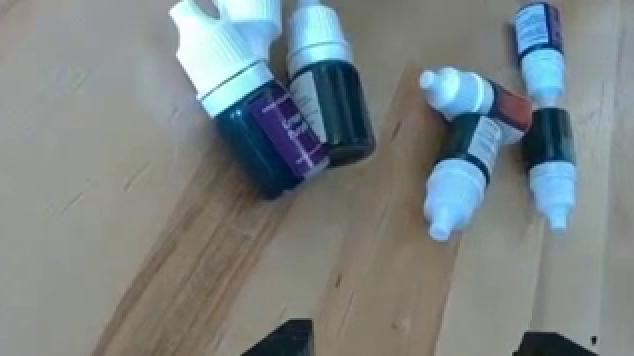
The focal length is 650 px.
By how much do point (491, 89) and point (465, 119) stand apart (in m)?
0.012

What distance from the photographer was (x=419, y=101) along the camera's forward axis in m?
0.173

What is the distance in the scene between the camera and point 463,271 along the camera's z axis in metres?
0.163

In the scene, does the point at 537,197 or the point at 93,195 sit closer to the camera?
the point at 93,195

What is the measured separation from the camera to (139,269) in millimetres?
109

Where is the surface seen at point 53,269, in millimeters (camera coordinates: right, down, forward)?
(-40, 14, 100)

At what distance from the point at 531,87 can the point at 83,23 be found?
134 millimetres

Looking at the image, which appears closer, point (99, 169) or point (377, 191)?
point (99, 169)

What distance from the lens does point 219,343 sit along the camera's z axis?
4.47 inches

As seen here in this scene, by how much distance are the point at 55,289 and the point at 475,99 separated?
11.5 cm

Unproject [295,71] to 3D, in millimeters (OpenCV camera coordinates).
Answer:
(-4, -22, 137)

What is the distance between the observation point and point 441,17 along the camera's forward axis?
0.184 m

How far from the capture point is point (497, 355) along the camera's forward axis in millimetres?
164

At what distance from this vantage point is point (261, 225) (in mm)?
128

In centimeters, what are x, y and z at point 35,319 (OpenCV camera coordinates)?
(-4.1, 2.1, 9.6)

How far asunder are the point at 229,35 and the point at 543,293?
118mm

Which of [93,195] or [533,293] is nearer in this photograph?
[93,195]

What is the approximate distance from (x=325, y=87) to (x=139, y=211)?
0.149ft

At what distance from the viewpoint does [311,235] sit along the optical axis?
0.135 meters

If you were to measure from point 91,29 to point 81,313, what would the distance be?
0.050 m

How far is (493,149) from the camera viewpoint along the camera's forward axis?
0.543 feet
